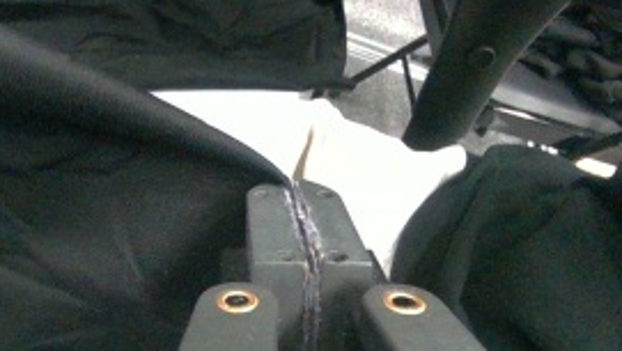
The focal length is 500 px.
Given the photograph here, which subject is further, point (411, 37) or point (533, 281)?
point (411, 37)

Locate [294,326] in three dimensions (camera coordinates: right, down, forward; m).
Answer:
(-0.003, 0.026, 0.086)

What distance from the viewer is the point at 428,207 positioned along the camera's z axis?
0.322 m

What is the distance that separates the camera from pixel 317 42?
0.902 feet

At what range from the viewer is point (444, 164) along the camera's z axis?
34.9 cm

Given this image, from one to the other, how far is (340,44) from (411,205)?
10.9cm

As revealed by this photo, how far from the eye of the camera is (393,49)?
4.507 ft

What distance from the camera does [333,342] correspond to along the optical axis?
87mm

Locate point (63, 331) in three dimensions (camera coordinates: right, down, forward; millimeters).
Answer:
(-77, 49, 144)

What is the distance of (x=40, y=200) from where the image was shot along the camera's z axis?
159 mm

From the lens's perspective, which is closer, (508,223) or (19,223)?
(19,223)

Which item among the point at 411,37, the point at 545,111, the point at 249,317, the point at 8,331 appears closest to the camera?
the point at 249,317

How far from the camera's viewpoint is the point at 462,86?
19.73 inches

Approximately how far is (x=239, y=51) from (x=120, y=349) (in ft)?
0.507

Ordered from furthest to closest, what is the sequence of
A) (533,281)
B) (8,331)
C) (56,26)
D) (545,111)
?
(545,111)
(533,281)
(56,26)
(8,331)

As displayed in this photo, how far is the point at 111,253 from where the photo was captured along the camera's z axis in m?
0.160

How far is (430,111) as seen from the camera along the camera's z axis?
1.743 feet

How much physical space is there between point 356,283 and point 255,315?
23 mm

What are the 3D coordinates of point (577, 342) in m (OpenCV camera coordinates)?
(0.119, 0.076, 0.240)

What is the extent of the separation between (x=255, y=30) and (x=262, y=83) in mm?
36

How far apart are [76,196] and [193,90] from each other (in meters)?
0.082

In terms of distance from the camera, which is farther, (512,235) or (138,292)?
(512,235)

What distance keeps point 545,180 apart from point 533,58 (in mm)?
557
